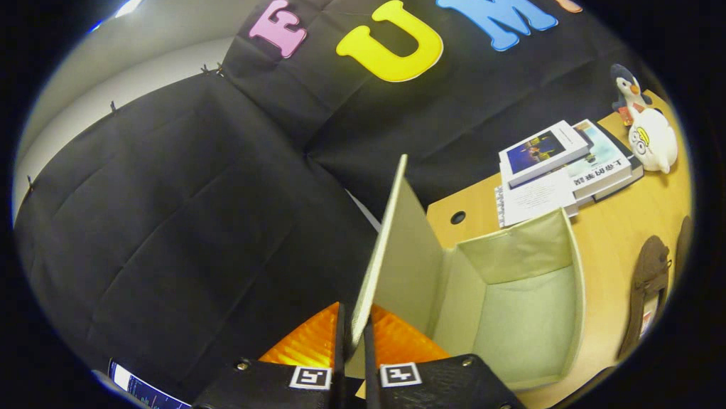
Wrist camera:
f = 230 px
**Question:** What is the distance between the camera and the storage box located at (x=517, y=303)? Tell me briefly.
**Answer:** Depth: 33.7 centimeters.

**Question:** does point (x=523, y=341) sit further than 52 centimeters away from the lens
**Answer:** No

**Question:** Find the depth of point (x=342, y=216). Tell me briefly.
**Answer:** 102.9 centimeters from the camera.

